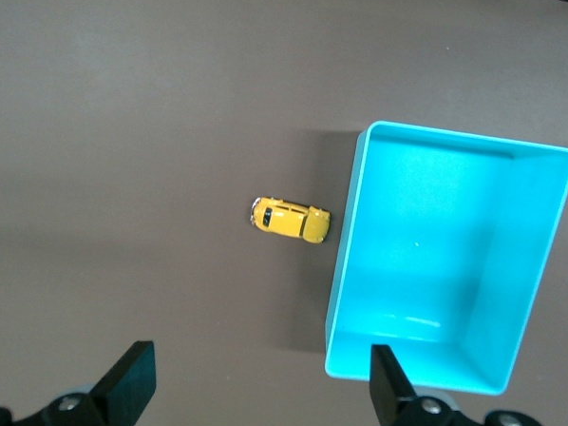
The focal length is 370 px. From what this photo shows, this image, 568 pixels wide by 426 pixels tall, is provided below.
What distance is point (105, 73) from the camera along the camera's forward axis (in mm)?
484

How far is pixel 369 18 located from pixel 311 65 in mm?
93

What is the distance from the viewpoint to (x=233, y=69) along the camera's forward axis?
0.483 meters

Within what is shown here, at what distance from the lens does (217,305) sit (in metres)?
0.553

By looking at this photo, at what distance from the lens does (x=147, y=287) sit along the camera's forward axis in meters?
0.547

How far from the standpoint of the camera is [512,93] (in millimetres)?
487

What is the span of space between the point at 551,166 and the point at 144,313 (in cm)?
58.4

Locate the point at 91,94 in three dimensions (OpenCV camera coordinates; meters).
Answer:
(-0.255, -0.157, 0.490)

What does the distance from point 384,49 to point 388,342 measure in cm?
41.4

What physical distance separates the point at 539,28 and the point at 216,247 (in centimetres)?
52.3

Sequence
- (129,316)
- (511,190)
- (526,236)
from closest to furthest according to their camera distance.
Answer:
(526,236)
(511,190)
(129,316)

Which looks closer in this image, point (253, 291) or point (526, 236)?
point (526, 236)

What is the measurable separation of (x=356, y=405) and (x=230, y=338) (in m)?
0.236

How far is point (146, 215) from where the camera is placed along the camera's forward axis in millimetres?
524

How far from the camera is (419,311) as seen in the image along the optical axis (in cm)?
55.3

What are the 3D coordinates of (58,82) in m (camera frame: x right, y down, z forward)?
(-0.297, -0.172, 0.487)

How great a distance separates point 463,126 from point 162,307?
0.503 metres

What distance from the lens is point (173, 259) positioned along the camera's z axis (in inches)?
21.16

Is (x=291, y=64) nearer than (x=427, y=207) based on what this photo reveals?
Yes

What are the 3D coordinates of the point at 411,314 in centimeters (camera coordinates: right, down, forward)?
(19.5, 15.5, 55.5)

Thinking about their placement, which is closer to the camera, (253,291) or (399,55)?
(399,55)

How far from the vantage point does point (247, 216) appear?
0.525 m

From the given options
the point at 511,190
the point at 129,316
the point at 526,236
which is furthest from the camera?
the point at 129,316
